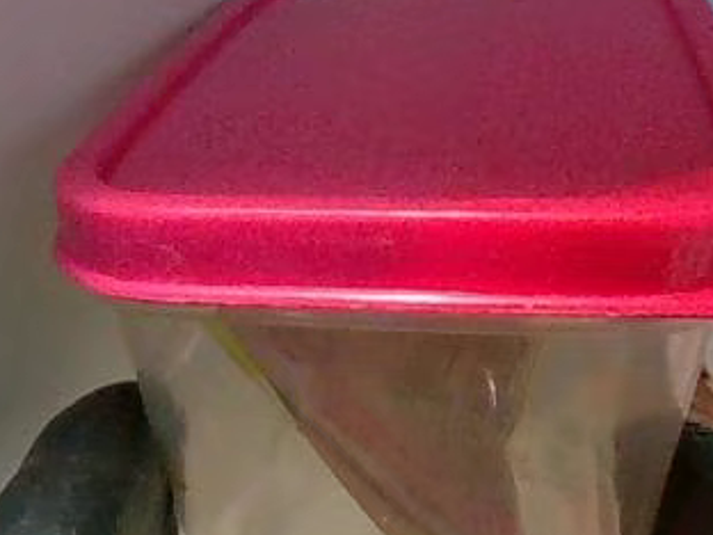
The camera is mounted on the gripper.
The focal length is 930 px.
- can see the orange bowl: No
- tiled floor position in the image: Not in frame
- red-lidded container position in the image: <410, 346>
